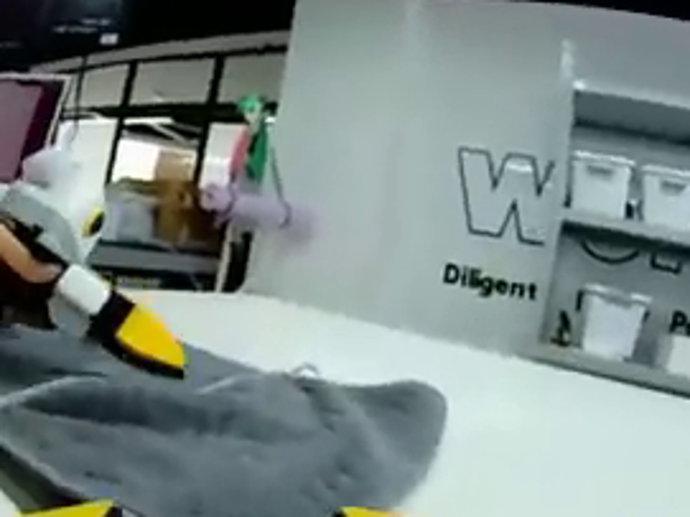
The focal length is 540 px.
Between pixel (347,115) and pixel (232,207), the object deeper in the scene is pixel (347,115).
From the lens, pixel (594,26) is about nine feet away.
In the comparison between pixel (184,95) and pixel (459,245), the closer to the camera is pixel (459,245).
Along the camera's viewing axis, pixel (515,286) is nine feet out.
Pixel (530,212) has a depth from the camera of nine feet.
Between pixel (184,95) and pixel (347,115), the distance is seven feet.
